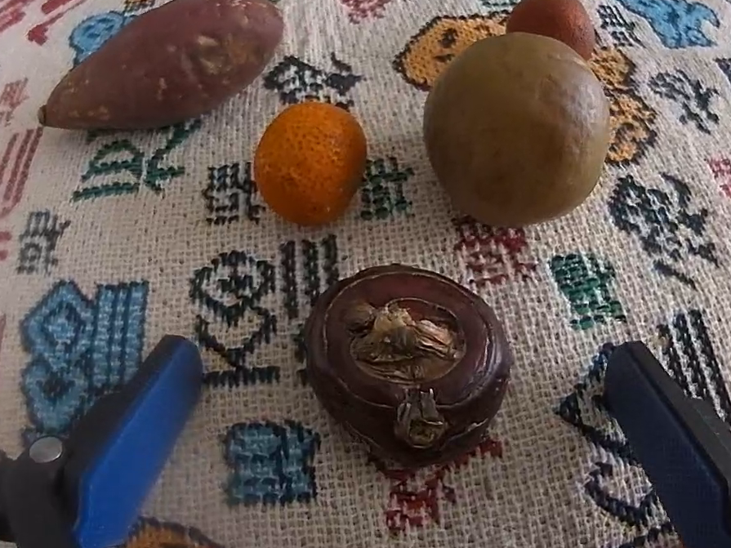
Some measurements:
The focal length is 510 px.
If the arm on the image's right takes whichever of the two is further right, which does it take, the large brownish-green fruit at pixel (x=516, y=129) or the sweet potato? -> the large brownish-green fruit
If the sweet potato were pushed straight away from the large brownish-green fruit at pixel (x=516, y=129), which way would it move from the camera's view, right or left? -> left
